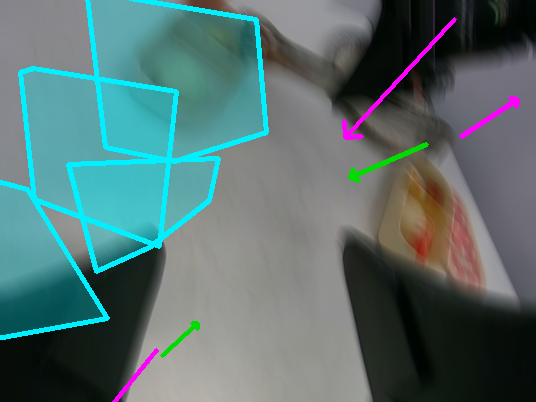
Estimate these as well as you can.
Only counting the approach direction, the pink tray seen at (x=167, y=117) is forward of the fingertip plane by 21.2cm.
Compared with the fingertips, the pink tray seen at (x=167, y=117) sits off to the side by 9.7cm to the left.
